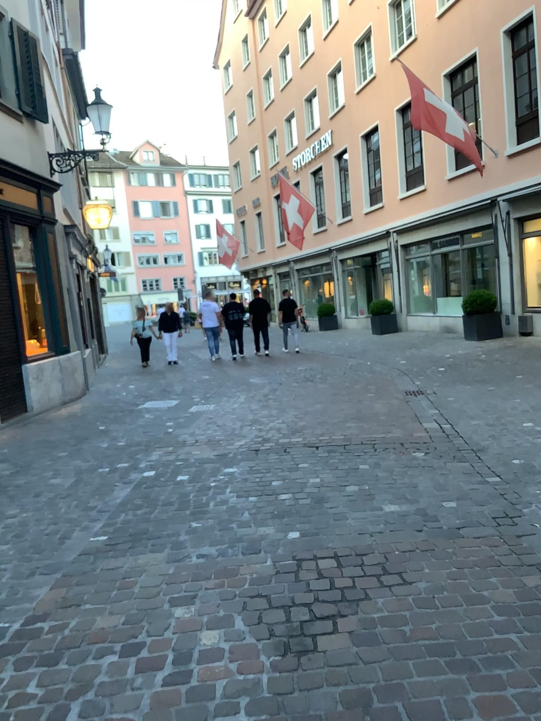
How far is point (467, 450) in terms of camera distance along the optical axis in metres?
4.74

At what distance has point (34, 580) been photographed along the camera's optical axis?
311 cm

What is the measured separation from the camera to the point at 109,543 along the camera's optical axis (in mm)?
3479

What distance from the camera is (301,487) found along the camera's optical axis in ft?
13.8

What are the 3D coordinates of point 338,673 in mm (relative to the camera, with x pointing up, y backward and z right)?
(-1096, -2066, 235)

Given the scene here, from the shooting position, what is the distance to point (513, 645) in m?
2.17

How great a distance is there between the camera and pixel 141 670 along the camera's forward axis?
220 cm

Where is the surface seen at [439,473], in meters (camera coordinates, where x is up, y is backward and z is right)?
(-0.85, -4.27, 1.20)

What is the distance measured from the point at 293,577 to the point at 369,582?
0.35 m

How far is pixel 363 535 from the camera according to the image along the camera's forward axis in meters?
3.26

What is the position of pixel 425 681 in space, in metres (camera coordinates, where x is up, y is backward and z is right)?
(-1.08, -1.99, 0.51)

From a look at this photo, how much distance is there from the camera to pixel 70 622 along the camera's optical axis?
2.62 m

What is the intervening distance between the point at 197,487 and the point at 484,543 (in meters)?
2.11

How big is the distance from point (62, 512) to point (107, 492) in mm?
409

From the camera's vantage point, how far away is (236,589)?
2.75m
